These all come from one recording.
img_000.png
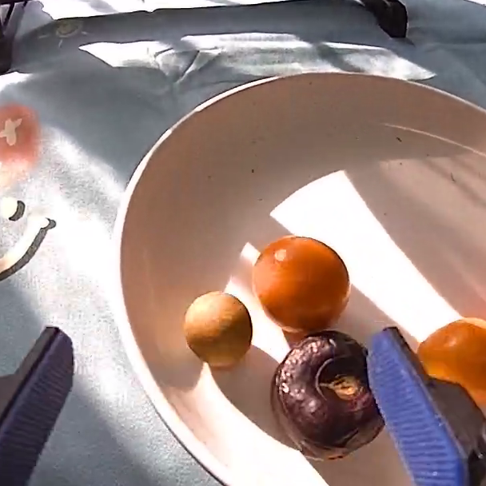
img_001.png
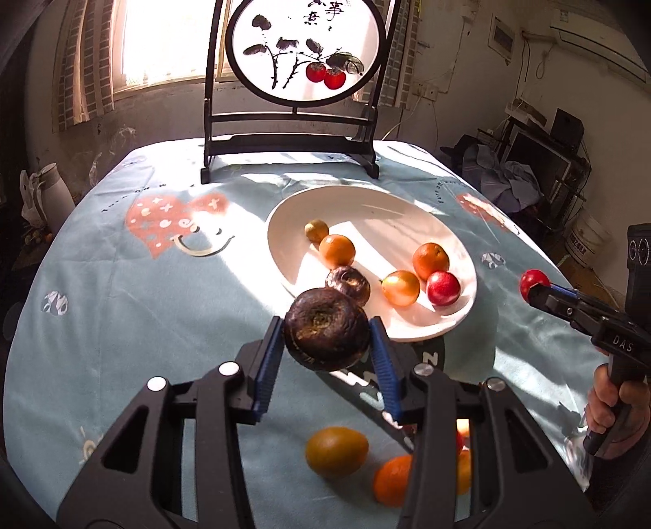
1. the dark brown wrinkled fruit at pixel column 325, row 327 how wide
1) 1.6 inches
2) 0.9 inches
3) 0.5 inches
1
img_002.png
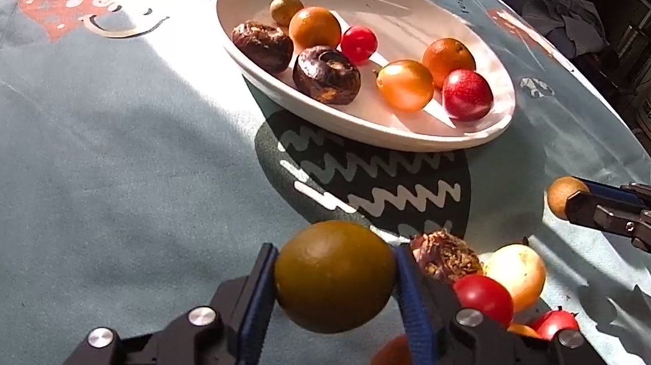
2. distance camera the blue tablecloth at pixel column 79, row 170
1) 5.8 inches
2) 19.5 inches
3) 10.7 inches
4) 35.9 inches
1
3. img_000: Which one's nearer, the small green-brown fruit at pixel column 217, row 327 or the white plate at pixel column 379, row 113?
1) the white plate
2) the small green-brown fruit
2
